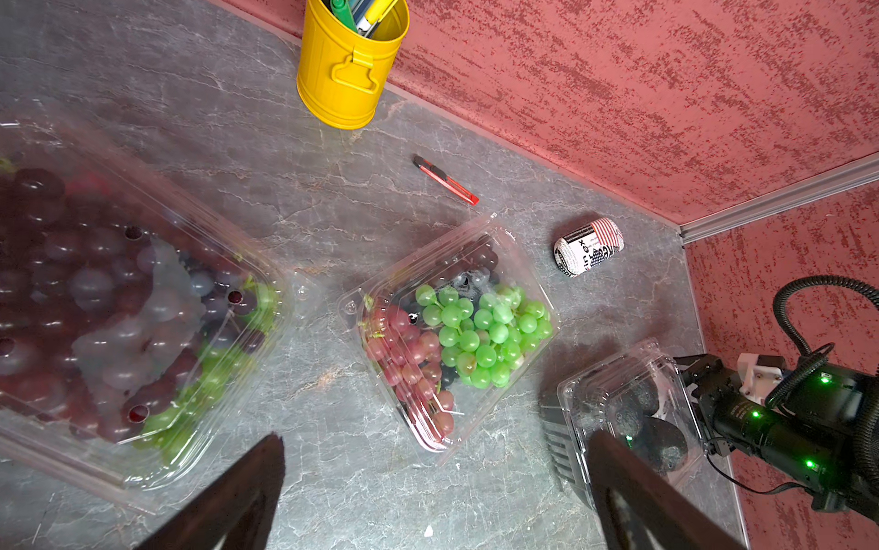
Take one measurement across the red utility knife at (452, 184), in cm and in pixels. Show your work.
Real size ≈ 10.3 cm
Endpoints: (413, 157), (477, 202)
Apparent size = √((477 − 413)² + (202 − 157)²) = 78 px
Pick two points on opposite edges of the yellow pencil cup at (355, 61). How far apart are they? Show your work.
Real size ≈ 9.0 cm
Endpoints: (301, 55), (391, 66)
Apparent size = √((391 − 301)² + (66 − 55)²) = 91 px
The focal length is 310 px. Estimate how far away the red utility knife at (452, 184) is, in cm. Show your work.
Depth = focal length × real size ÷ apparent size = 310 × 10.3 ÷ 78 = 40.9 cm
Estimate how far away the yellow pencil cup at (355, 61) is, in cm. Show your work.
Depth = focal length × real size ÷ apparent size = 310 × 9.0 ÷ 91 = 30.7 cm
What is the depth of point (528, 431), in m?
0.375
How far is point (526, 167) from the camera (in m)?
0.503
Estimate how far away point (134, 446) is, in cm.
17.2
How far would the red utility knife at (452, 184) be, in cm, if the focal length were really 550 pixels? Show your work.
Depth = focal length × real size ÷ apparent size = 550 × 10.3 ÷ 78 = 72.6 cm
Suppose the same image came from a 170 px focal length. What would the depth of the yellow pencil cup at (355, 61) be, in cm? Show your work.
Depth = focal length × real size ÷ apparent size = 170 × 9.0 ÷ 91 = 16.8 cm
